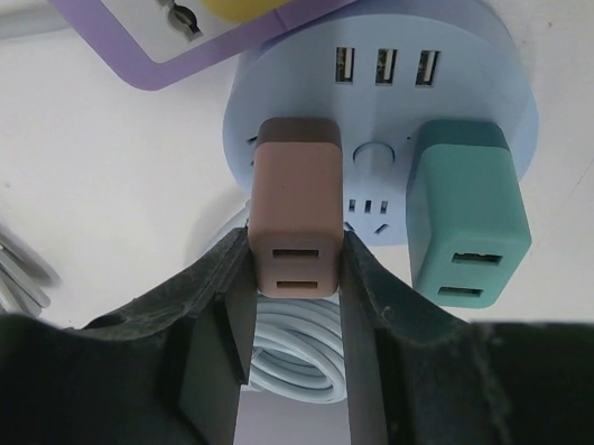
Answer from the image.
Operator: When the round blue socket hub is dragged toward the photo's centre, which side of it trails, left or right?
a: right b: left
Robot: a
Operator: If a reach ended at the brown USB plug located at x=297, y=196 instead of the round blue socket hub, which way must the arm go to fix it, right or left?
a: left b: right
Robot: b
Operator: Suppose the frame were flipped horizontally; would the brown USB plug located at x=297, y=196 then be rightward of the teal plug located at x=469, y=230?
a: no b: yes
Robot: b
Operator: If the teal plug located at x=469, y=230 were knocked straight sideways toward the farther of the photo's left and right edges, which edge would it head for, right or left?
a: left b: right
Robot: a
